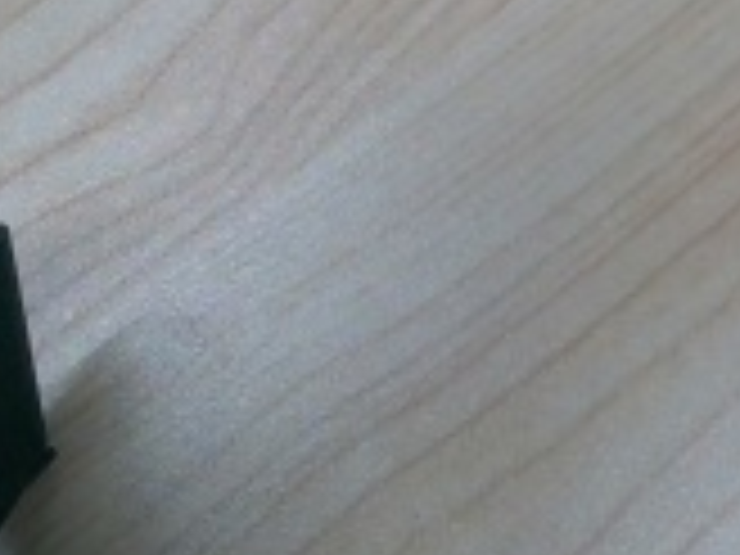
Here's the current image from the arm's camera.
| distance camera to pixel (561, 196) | 13.4 cm |
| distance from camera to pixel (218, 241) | 13.5 cm |
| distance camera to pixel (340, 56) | 14.3 cm |
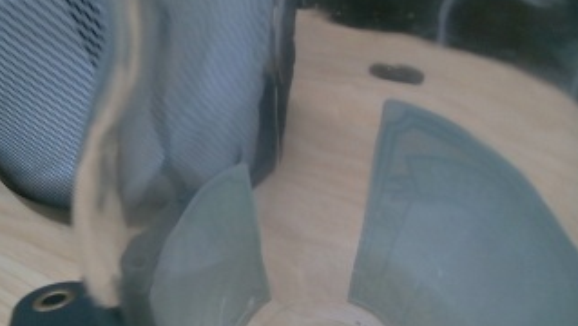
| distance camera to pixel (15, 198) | 23.8 cm |
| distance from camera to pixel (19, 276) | 19.9 cm |
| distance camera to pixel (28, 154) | 19.6 cm |
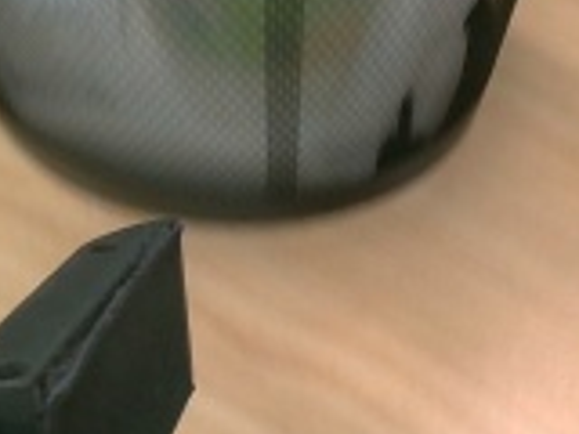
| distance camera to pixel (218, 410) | 21.6 cm |
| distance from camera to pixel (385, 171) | 25.4 cm |
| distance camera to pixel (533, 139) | 28.1 cm |
